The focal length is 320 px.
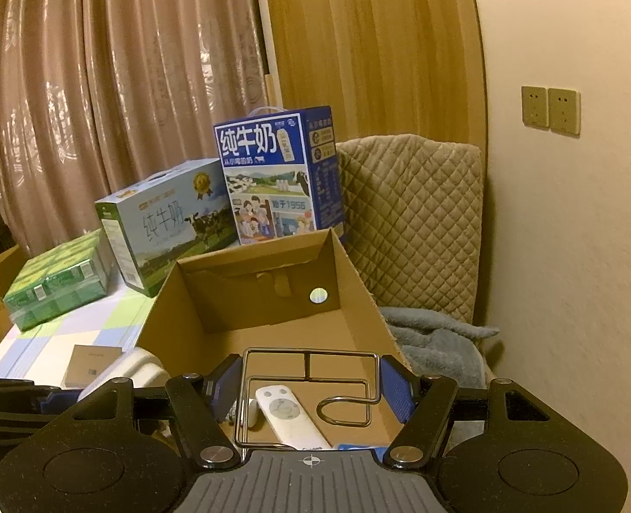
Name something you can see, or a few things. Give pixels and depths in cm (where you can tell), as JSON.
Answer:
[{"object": "quilted chair", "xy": [416, 218], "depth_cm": 70.7}, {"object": "grey blanket", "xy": [437, 335], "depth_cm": 70.3}, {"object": "bent metal wire rack", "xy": [308, 358]}, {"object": "white remote", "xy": [288, 417], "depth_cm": 29.1}]

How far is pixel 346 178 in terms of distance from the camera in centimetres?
66.8

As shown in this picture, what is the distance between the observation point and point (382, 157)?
0.661 metres

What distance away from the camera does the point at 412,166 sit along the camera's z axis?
2.195ft

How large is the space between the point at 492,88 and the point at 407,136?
28.0cm

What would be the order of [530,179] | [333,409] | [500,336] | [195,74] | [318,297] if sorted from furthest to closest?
[195,74]
[500,336]
[530,179]
[318,297]
[333,409]

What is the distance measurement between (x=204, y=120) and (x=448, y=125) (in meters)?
1.085

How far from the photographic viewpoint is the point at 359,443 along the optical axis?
277mm

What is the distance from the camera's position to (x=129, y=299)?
1.909 ft

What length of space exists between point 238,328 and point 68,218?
5.297 feet

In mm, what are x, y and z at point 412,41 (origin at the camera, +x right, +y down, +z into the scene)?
(218, -491, 592)

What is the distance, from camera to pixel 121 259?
57.9 cm

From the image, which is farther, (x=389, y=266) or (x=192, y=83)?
(x=192, y=83)

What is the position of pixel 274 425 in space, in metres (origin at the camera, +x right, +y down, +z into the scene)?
(-0.039, 0.163, 0.282)

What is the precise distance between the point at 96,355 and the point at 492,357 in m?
0.985

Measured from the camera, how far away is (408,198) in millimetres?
691

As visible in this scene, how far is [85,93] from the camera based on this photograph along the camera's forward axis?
3.729 feet

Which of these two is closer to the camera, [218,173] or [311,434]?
[311,434]
